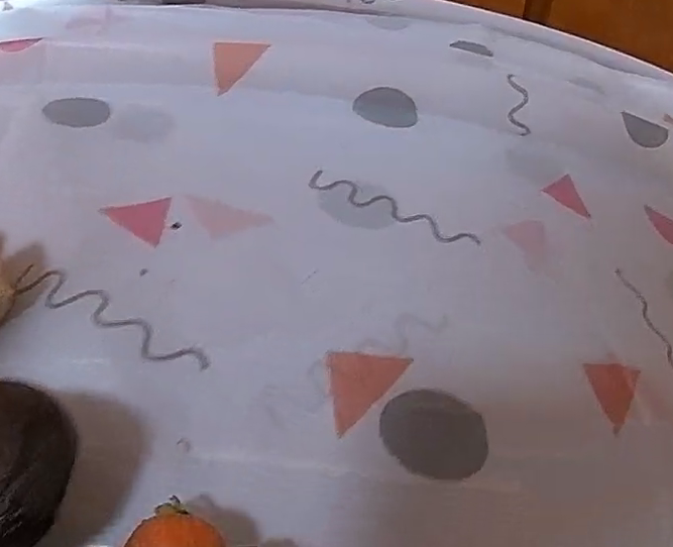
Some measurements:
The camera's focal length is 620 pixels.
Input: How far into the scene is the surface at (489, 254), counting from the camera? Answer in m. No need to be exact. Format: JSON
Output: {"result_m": 0.23}
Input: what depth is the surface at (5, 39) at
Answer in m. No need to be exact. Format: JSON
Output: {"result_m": 0.32}
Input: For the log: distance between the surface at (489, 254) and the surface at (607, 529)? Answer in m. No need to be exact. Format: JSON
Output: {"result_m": 0.11}
